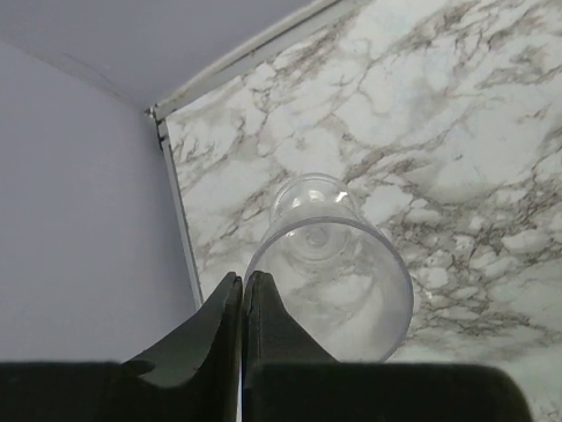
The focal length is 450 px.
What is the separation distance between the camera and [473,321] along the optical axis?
45.4 centimetres

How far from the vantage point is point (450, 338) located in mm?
461

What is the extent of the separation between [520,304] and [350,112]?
0.281 meters

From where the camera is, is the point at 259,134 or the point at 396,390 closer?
the point at 396,390

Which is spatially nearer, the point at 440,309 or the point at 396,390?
the point at 396,390

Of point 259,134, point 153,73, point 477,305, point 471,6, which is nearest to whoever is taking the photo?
point 477,305

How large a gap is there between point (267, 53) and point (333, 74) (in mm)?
108

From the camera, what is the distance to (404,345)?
1.569 ft

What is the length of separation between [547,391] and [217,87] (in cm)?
53.7

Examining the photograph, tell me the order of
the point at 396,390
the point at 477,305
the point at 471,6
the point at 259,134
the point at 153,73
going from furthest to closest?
the point at 153,73 > the point at 259,134 > the point at 471,6 > the point at 477,305 > the point at 396,390

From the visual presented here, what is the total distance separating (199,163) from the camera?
0.643m

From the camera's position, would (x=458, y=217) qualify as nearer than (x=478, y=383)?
No

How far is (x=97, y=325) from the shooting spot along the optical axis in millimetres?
490

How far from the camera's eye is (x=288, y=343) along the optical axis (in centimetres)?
8.5

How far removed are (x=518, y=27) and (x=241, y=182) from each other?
0.362m

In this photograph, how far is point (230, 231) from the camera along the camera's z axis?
60.0cm

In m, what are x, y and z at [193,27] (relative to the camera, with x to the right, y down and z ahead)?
(-0.115, -0.241, 0.597)

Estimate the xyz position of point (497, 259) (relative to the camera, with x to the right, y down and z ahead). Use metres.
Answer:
(0.216, 0.049, 0.454)

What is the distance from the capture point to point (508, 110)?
0.476 m

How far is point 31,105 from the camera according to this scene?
527mm

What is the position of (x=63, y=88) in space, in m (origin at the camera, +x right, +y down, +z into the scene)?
(-0.284, -0.160, 0.584)

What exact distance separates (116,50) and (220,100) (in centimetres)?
15.1

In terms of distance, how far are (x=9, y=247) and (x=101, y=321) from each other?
0.126m
